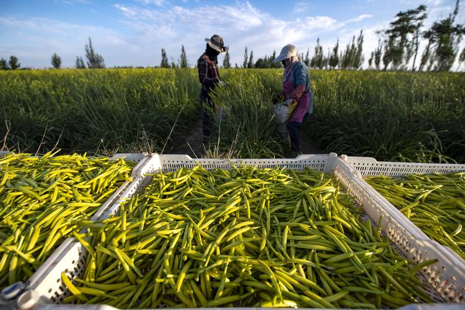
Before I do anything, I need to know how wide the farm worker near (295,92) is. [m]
It measures about 0.435 metres.
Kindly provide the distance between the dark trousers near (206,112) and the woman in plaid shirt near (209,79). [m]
About 0.522 metres.
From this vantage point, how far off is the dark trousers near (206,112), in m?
The dark trousers near (206,112) sits about 4.079 metres away.
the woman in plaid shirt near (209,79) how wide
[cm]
Around 41.5 centimetres, I'd say.
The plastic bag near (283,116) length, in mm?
I'd say 444 millimetres.
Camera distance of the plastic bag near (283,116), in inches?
134.1 inches or so.
